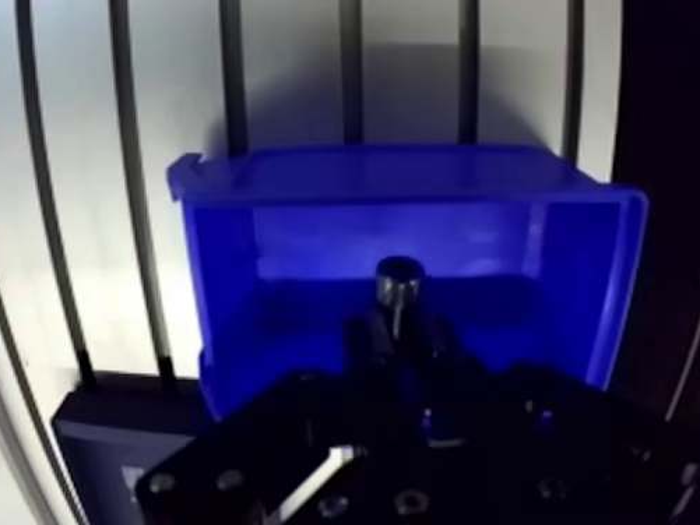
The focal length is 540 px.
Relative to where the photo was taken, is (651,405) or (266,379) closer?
(266,379)

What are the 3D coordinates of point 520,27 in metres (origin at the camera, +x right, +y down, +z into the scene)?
(0.075, -0.101, 0.208)

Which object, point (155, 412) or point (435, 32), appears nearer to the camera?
point (435, 32)

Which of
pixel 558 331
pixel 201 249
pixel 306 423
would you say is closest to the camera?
pixel 306 423

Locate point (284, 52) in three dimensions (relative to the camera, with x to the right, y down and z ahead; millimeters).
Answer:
(-26, -88, 211)

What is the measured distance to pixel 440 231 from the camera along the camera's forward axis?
0.794 feet

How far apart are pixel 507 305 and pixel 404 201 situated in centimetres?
12.1

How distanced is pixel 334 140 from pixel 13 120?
15.6cm

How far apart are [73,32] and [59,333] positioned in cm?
16.0

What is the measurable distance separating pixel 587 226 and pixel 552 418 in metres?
0.098

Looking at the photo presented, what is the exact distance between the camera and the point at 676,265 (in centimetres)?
130.4

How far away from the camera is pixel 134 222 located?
242 mm

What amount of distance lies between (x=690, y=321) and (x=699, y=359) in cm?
16.8

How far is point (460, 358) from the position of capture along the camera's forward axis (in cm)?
13.8

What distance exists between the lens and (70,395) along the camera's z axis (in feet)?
0.878

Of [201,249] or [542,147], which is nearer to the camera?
[201,249]

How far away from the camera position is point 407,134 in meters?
0.227

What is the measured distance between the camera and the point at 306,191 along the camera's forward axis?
16.1cm

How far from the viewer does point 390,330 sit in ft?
0.525

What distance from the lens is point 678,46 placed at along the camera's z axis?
1.051 meters

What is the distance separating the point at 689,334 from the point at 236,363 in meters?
1.617

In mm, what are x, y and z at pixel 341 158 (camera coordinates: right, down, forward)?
(-3, -40, 204)

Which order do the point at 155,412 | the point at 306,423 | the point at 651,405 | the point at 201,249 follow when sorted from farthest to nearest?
1. the point at 651,405
2. the point at 155,412
3. the point at 201,249
4. the point at 306,423
